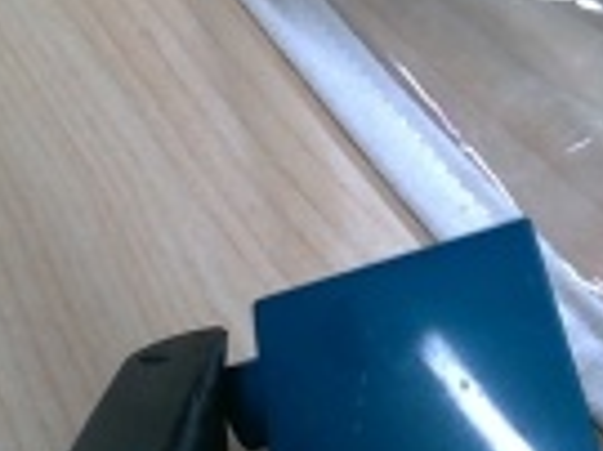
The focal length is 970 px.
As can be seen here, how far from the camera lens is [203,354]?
9.0 cm

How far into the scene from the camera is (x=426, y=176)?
133 millimetres

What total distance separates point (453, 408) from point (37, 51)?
93 mm

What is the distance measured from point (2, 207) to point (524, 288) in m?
0.074

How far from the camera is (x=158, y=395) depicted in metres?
0.082

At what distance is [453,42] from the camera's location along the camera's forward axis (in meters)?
0.153

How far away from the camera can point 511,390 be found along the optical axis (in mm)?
79

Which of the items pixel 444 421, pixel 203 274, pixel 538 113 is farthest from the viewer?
pixel 538 113

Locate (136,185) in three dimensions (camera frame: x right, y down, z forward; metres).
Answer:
(-0.022, -0.005, 0.133)

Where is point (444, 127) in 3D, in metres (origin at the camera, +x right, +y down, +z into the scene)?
(0.021, -0.014, 0.141)

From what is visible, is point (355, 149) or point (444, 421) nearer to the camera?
point (444, 421)

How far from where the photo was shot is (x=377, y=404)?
0.082m

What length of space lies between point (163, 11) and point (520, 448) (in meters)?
0.100

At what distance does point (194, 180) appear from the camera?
5.30 inches

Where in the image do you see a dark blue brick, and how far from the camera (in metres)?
(417, 439), 0.079 metres

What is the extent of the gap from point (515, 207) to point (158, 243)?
4.8cm

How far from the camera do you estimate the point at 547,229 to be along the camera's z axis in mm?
132

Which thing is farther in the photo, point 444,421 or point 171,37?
point 171,37
